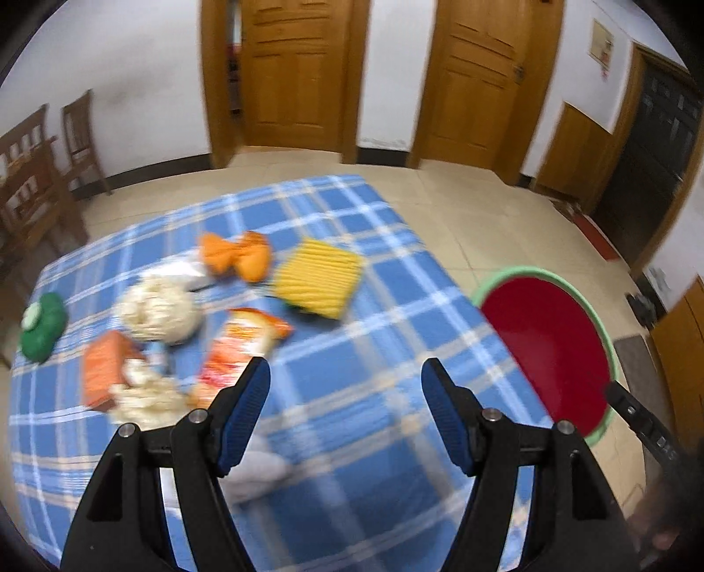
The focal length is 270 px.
<question>How distant is point (342, 100) from the blue checked desk at (387, 308)? Use a full sentence.</question>
<answer>The real-world distance between the blue checked desk at (387, 308) and point (342, 100) is approximately 69.7 inches.</answer>
<question>How far is the blue checked desk at (387, 308) from where the picture was taken? Use a full sentence.</question>
<answer>As far as I can tell, the blue checked desk at (387, 308) is 8.9 inches from the camera.</answer>
<question>In this image, which is closer: point (293, 213) or the orange snack packet at (238, 352)? Use a full sentence.</question>
<answer>In this photo, of point (293, 213) and the orange snack packet at (238, 352), the one closer to the camera is the orange snack packet at (238, 352).</answer>
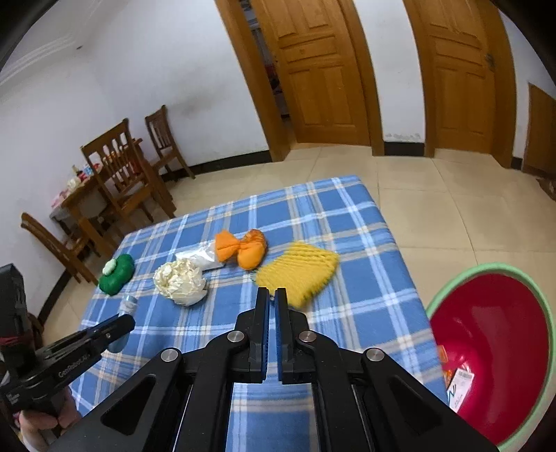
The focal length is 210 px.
<question>How distant is point (241, 273) from point (353, 308)? Use a full sentence.</question>
<answer>The real-world distance between point (353, 308) and point (241, 273) is approximately 5.6 inches.</answer>
<question>How far is point (264, 151) from where the picture was taken? Use a full sentence.</question>
<answer>As far as I can tell, point (264, 151) is 73.0 inches from the camera.</answer>
<question>In this image, which is closer: point (353, 308) or point (242, 83)? Use a full sentence.</question>
<answer>In this photo, of point (353, 308) and point (242, 83), the one closer to the camera is point (353, 308).</answer>
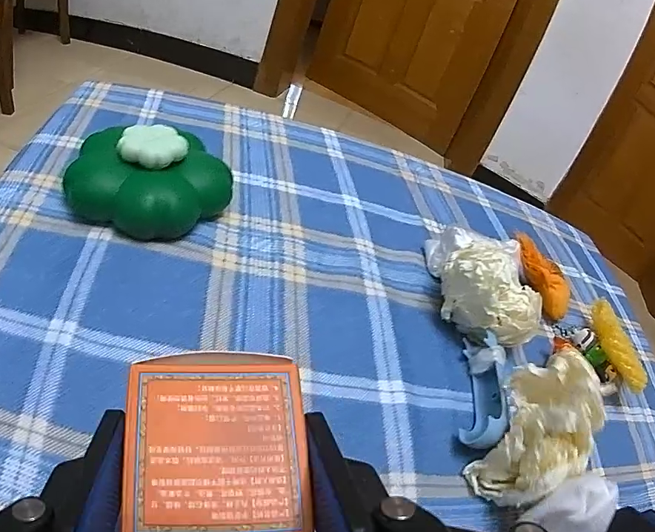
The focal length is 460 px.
<question>How distant is the green flower-shaped box at (148, 182) from the blue plaid tablecloth at (152, 275)? Use a full sentence.</question>
<answer>The real-world distance between the blue plaid tablecloth at (152, 275) and the green flower-shaped box at (148, 182) is approximately 1.9 inches.</answer>
<question>How far is the green flower-shaped box at (148, 182) from where the picture was taken? Use a full sentence.</question>
<answer>As far as I can tell, the green flower-shaped box at (148, 182) is 8.5 inches from the camera.</answer>
<question>In this image, which is closer: point (564, 158) or the blue plaid tablecloth at (152, 275)? Use a full sentence.</question>
<answer>In this photo, of point (564, 158) and the blue plaid tablecloth at (152, 275), the one closer to the camera is the blue plaid tablecloth at (152, 275).</answer>
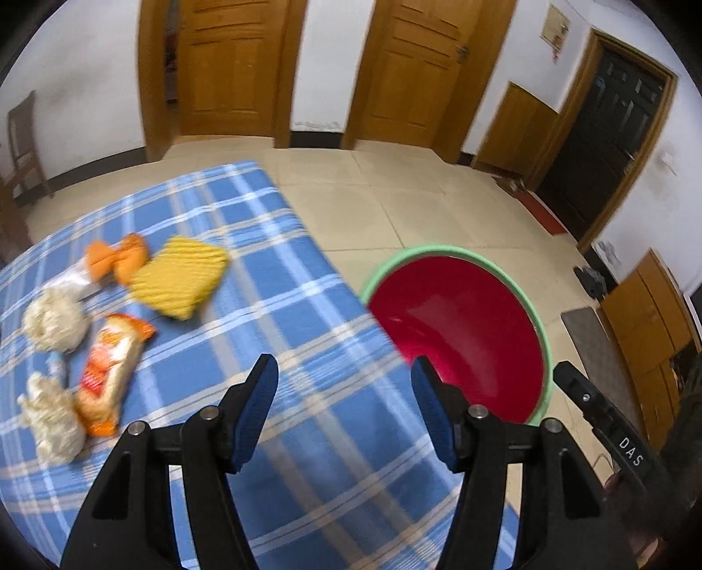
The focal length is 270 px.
<question>How distant is point (204, 271) from the red basin at (461, 323)? Use a full sentence.</question>
<answer>The real-world distance between the red basin at (461, 323) and point (204, 271) is approximately 14.3 inches.</answer>
<question>How far is the red basin at (461, 323) from where the picture was taken? Use a full sentence.</question>
<answer>As far as I can tell, the red basin at (461, 323) is 15.6 inches from the camera.</answer>
<question>In this image, which is closer: point (204, 271) or point (344, 117)? Use a full sentence.</question>
<answer>In this photo, of point (204, 271) and point (344, 117), the one closer to the camera is point (204, 271).</answer>
